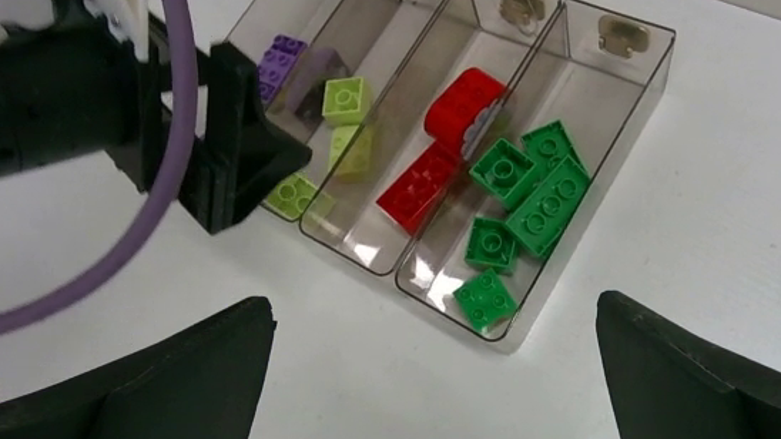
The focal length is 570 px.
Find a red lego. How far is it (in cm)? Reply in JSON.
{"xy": [411, 197], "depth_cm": 39.4}
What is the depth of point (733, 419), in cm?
7.8
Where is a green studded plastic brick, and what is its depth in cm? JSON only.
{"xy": [483, 300], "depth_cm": 36.4}
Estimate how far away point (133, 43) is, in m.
0.23
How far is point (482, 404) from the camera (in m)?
0.36
